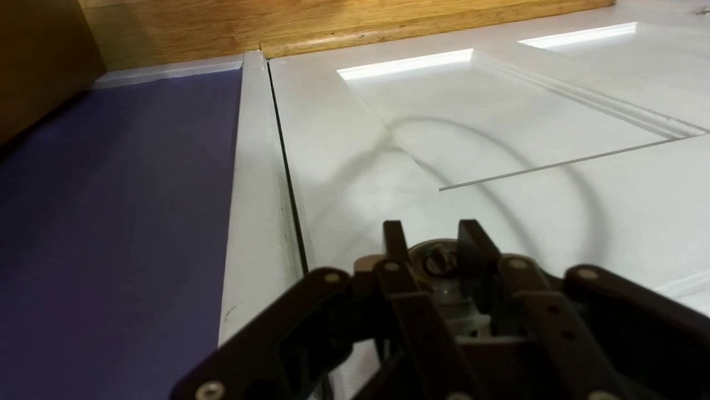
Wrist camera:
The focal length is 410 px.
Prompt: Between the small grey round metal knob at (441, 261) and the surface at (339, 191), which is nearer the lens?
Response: The small grey round metal knob at (441, 261) is nearer the lens.

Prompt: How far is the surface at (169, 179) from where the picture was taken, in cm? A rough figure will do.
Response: Somewhere near 44 centimetres.

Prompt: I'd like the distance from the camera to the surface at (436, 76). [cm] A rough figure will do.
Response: The surface at (436, 76) sits about 72 centimetres away.

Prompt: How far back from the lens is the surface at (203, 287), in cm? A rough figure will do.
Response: The depth is 28 centimetres.

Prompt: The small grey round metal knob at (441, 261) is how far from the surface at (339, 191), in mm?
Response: Estimated: 203 millimetres.

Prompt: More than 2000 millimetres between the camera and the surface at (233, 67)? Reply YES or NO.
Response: NO

